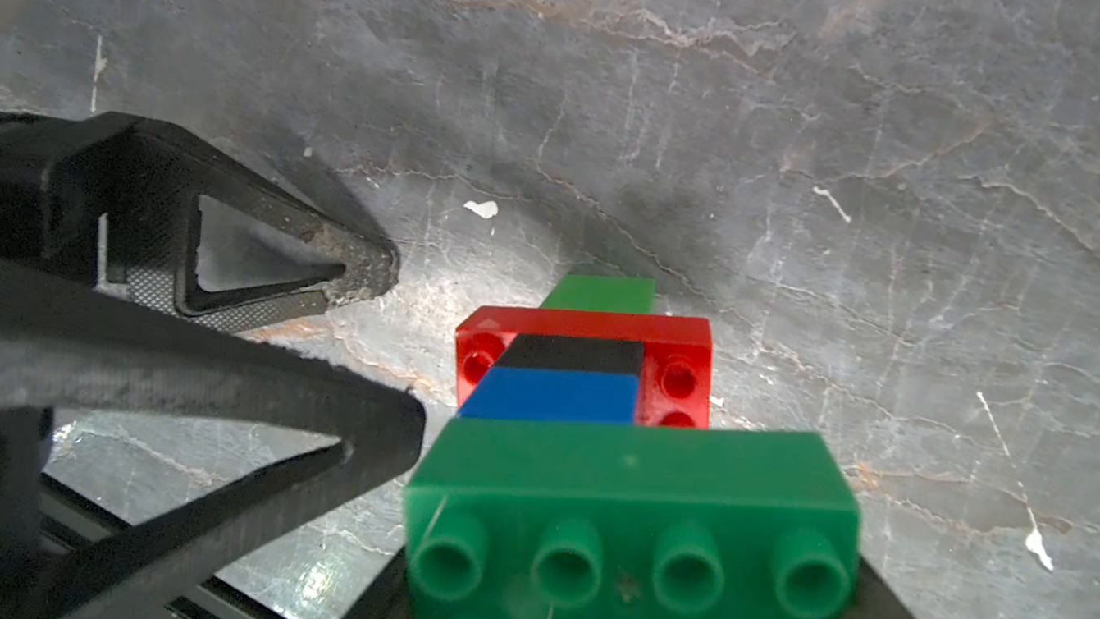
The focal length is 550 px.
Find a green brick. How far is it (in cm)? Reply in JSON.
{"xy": [627, 559], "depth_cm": 7.7}
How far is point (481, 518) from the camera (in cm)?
7.7
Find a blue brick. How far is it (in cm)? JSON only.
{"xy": [528, 395], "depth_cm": 10.4}
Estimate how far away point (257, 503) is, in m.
0.10
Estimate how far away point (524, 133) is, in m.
0.18
